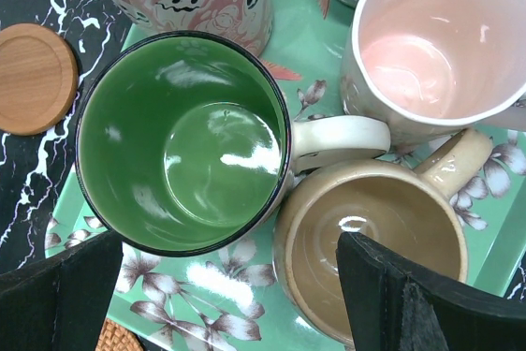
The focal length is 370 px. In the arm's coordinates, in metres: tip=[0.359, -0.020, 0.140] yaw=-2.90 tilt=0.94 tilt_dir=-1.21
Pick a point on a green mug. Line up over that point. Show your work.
Green mug: at (190, 148)
Where the gripper would land: (233, 236)
Error right in the picture ≈ -0.049 m
Error up in the picture ≈ 0.057 m
Picture right, in the arm's axes = (cos(yaw), sin(yaw)) = (cos(-2.90), sin(-2.90)) = (-0.971, -0.239)
Picture up, in the arm's axes = (-sin(yaw), cos(yaw)) = (0.239, -0.971)
Move = error right × picture right + error up × picture up = -0.049 × (-0.971, -0.239) + 0.057 × (0.239, -0.971) = (0.061, -0.044) m
Goal = tip + move = (0.359, -0.020) + (0.061, -0.044) = (0.420, -0.064) m
Length of the move = √(0.061² + (-0.044)²) = 0.075 m
Lined up to begin with (within 0.02 m)? 0.075 ≥ 0.02, so no
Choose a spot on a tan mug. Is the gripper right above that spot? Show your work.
Tan mug: at (386, 201)
Where the gripper would land: (233, 236)
Error right in the picture ≈ 0.079 m
Error up in the picture ≈ 0.017 m
Picture right, in the arm's axes = (cos(yaw), sin(yaw)) = (cos(-2.90), sin(-2.90)) = (-0.971, -0.239)
Picture up, in the arm's axes = (-sin(yaw), cos(yaw)) = (0.239, -0.971)
Move = error right × picture right + error up × picture up = 0.079 × (-0.971, -0.239) + 0.017 × (0.239, -0.971) = (-0.073, -0.035) m
Goal = tip + move = (0.359, -0.020) + (-0.073, -0.035) = (0.286, -0.055) m
Length of the move = √((-0.073)² + (-0.035)²) = 0.081 m
Lined up (within 0.02 m)? 0.081 ≥ 0.02, so no
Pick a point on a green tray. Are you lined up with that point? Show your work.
Green tray: at (222, 299)
Where the gripper would land: (233, 236)
Error right in the picture ≈ -0.029 m
Error up in the picture ≈ -0.054 m
Picture right, in the arm's axes = (cos(yaw), sin(yaw)) = (cos(-2.90), sin(-2.90)) = (-0.971, -0.239)
Picture up, in the arm's axes = (-sin(yaw), cos(yaw)) = (0.239, -0.971)
Move = error right × picture right + error up × picture up = -0.029 × (-0.971, -0.239) + (-0.054) × (0.239, -0.971) = (0.015, 0.059) m
Goal = tip + move = (0.359, -0.020) + (0.015, 0.059) = (0.374, 0.039) m
Length of the move = √(0.015² + 0.059²) = 0.061 m
Lined up (within 0.02 m)? 0.061 ≥ 0.02, so no
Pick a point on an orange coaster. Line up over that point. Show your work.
Orange coaster: at (26, 70)
Where the gripper would land: (233, 236)
Error right in the picture ≈ -0.188 m
Error up in the picture ≈ 0.126 m
Picture right, in the arm's axes = (cos(yaw), sin(yaw)) = (cos(-2.90), sin(-2.90)) = (-0.971, -0.239)
Picture up, in the arm's axes = (-sin(yaw), cos(yaw)) = (0.239, -0.971)
Move = error right × picture right + error up × picture up = -0.188 × (-0.971, -0.239) + 0.126 × (0.239, -0.971) = (0.213, -0.077) m
Goal = tip + move = (0.359, -0.020) + (0.213, -0.077) = (0.572, -0.097) m
Length of the move = √(0.213² + (-0.077)²) = 0.226 m
Lined up to begin with (within 0.02 m)? 0.226 ≥ 0.02, so no
